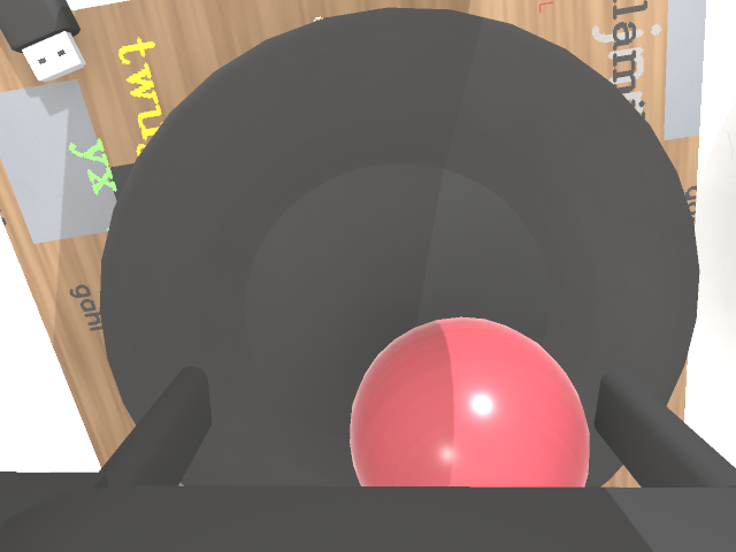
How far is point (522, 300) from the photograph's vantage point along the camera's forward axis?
0.166m

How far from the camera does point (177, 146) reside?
0.134 metres

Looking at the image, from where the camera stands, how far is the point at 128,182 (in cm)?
13.5

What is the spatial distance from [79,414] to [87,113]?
0.110 meters

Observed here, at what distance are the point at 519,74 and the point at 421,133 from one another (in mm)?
31

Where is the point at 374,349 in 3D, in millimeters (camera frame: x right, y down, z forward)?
(2, 26, 170)

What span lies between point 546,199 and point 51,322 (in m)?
0.175

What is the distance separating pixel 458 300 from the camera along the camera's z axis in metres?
0.165

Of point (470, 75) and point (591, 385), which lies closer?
point (470, 75)

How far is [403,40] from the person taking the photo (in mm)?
127

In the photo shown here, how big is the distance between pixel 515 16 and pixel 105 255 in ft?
0.464

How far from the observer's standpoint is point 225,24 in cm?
14.1

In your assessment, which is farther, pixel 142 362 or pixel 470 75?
pixel 142 362

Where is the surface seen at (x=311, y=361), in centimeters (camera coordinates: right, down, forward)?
(-2.0, 3.1, 17.1)

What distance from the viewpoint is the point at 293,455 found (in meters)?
0.177

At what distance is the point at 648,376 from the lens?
161mm
